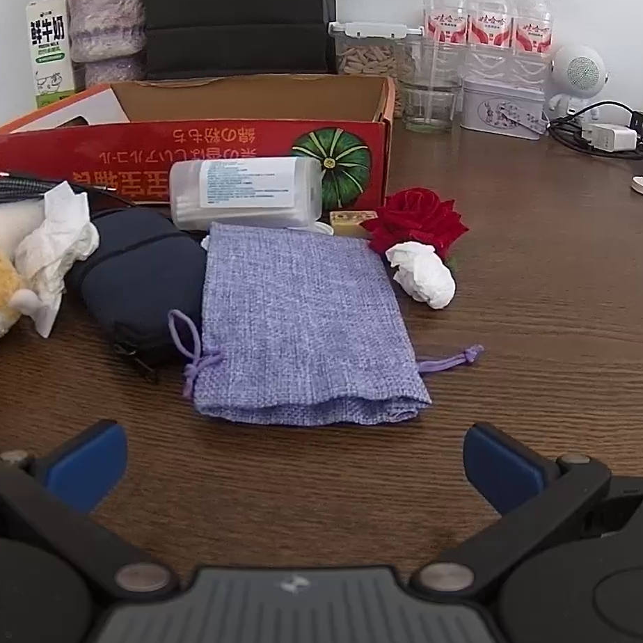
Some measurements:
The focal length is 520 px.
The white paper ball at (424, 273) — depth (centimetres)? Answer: 25.6 centimetres
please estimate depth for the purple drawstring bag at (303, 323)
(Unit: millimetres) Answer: 227 millimetres
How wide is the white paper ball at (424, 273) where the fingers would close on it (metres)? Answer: 0.025 metres
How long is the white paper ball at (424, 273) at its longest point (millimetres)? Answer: 41 millimetres
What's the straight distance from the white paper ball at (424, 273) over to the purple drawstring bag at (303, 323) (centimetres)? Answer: 7.2 centimetres
